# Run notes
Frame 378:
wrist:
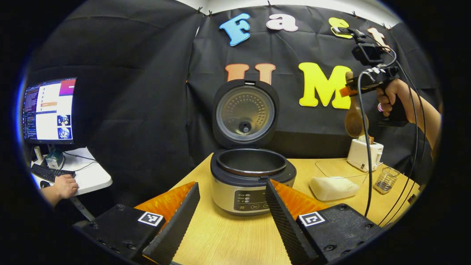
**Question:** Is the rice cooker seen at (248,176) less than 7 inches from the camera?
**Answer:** nope

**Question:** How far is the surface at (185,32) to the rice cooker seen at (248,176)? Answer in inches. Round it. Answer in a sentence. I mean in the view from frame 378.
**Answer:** That's roughly 43 inches.

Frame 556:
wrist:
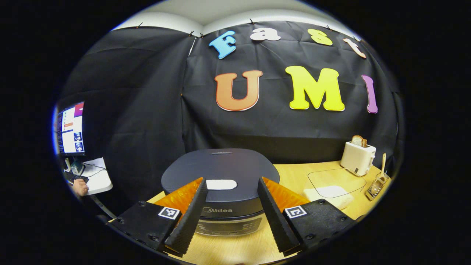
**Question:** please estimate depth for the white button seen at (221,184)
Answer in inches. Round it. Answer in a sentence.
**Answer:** Its depth is about 6 inches.

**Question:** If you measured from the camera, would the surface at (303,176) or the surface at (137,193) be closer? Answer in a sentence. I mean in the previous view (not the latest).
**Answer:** The surface at (303,176) is the nearer one.

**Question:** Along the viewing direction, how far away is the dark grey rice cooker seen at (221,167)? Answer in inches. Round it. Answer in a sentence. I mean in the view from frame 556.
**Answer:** It's about 8 inches away.

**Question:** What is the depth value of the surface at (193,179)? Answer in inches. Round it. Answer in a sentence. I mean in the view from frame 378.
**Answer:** I'd say 18 inches.

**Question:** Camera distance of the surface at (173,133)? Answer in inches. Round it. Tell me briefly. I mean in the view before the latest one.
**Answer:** 31 inches, roughly.

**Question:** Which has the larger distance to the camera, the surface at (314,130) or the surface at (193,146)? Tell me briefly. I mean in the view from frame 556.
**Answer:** The surface at (193,146).

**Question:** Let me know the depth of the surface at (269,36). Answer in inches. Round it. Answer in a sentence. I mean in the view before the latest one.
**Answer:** The surface at (269,36) sits about 26 inches away.

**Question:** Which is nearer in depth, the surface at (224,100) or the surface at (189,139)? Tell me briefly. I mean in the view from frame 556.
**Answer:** The surface at (224,100).

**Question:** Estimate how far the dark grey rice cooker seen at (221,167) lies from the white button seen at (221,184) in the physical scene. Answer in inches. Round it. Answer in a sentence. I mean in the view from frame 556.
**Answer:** I get 2 inches.

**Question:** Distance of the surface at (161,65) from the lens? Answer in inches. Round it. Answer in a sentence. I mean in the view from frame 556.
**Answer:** It's 22 inches away.

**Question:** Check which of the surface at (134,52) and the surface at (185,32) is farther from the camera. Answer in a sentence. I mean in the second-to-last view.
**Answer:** I'd go with the surface at (185,32).

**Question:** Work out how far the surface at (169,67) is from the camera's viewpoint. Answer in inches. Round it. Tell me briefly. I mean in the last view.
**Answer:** Depth: 24 inches.

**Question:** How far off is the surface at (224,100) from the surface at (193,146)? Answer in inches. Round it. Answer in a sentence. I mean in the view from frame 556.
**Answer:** They're about 16 inches apart.

